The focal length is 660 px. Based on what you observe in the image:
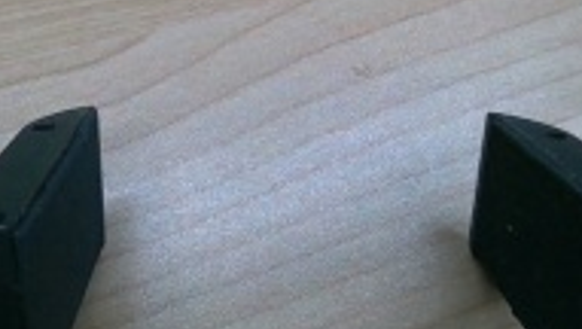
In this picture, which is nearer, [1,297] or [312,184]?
[1,297]

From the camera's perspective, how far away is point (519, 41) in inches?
5.32

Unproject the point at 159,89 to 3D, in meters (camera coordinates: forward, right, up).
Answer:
(0.122, -0.025, 0.014)

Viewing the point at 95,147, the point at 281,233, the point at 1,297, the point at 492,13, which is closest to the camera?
the point at 1,297

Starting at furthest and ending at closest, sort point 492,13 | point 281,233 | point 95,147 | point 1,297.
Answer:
point 492,13 > point 281,233 > point 95,147 > point 1,297

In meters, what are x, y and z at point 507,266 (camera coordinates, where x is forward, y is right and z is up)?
(0.090, 0.028, -0.013)

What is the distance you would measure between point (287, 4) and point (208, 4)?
0.053 ft

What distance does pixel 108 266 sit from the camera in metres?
0.107

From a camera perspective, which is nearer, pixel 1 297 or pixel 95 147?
pixel 1 297

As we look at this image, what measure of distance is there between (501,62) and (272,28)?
0.045 m

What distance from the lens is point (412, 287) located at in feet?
0.365

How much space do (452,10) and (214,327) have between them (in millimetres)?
79

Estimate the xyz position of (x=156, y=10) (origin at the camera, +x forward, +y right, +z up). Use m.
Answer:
(0.130, -0.027, 0.031)

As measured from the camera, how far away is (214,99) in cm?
12.3

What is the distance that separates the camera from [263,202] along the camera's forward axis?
0.377 ft

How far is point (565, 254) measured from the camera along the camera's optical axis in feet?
0.249

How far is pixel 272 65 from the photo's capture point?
127 millimetres

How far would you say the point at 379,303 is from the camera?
11.0 cm

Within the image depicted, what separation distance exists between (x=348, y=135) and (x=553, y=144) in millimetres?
45

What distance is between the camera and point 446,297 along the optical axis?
111mm

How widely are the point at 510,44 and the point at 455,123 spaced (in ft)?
0.075

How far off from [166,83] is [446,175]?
54mm

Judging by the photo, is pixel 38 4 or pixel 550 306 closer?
pixel 550 306
